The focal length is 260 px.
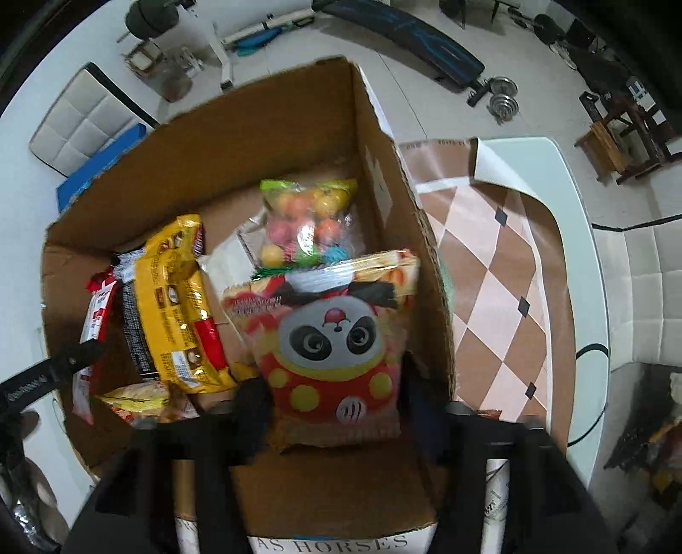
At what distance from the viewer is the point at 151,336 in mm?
183

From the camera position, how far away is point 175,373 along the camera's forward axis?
184mm

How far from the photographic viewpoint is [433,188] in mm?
203

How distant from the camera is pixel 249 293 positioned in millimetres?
78

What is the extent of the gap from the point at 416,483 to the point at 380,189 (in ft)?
0.592

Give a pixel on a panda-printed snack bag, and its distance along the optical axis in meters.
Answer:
[336, 349], 0.080 meters

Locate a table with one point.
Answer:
[575,255]

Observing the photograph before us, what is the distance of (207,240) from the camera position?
0.217 m

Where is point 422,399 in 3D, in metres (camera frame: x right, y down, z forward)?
(0.028, 0.038, 0.080)

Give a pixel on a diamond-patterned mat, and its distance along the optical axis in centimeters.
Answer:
[503,264], 19.5 centimeters

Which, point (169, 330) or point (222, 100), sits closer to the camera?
point (222, 100)

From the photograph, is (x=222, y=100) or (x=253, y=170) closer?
(x=222, y=100)

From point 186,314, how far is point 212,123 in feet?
0.491

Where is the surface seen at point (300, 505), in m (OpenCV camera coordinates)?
(-0.024, 0.135, 0.120)

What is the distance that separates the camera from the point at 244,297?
7.8 centimetres

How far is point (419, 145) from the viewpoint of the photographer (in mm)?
202

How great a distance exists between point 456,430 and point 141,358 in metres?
0.256

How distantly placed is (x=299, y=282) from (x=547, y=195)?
264mm

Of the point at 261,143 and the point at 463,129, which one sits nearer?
the point at 261,143

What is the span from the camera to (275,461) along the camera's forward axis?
0.174m
